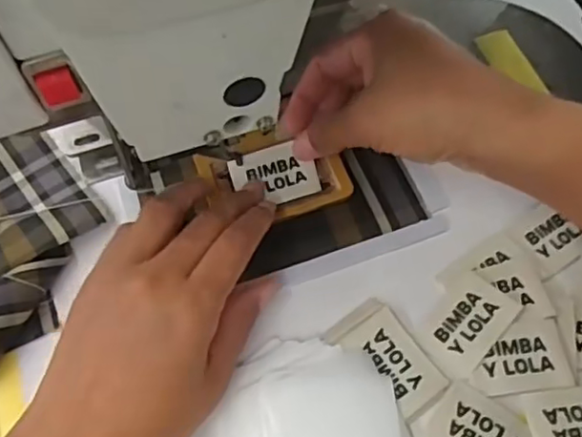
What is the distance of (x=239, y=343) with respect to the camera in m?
0.292

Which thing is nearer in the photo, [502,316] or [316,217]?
[502,316]

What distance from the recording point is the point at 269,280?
0.315 meters

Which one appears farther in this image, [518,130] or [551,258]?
[551,258]

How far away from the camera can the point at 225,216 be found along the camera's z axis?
30.2cm

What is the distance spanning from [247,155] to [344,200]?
6.2 cm

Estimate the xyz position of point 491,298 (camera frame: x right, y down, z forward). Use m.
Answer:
(0.103, 0.041, 0.309)

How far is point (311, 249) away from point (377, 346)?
63 mm

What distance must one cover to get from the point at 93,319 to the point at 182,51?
126 mm

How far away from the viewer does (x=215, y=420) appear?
284 mm

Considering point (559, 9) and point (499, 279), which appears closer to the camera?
point (499, 279)

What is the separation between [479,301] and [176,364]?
0.155m

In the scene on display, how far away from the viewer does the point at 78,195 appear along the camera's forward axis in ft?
1.145

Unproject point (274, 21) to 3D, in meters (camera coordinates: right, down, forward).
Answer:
(-0.006, -0.072, 0.220)

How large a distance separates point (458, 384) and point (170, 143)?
17.8cm

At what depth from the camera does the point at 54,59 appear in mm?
209

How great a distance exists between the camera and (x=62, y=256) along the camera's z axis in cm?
33.2

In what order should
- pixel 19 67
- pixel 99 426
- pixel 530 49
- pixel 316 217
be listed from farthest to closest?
1. pixel 530 49
2. pixel 316 217
3. pixel 99 426
4. pixel 19 67

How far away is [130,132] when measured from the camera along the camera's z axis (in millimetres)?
248

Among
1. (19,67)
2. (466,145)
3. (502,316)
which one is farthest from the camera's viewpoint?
(502,316)

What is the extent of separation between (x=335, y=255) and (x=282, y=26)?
141 mm

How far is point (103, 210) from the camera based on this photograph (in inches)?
13.41

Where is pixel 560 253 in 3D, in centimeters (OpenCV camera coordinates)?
(14.5, 1.9, 32.4)
